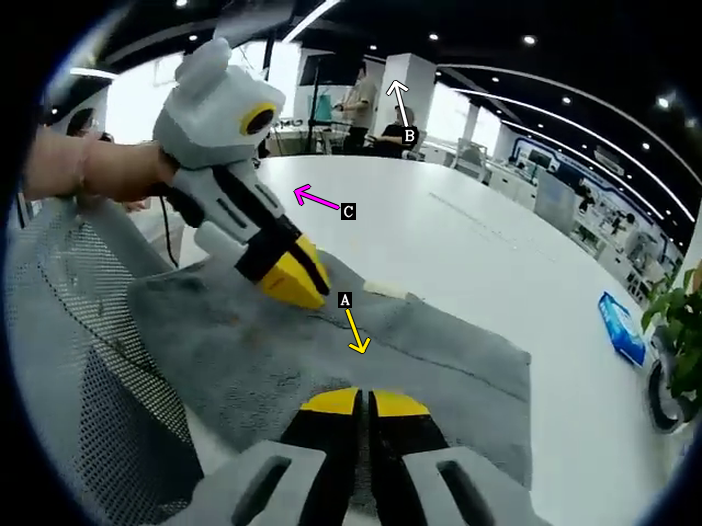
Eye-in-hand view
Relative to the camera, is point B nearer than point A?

nope

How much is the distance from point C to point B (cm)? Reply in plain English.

Straight line: 364.6 cm.

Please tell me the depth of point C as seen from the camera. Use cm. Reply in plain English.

Roughly 42.9 cm from the viewpoint.

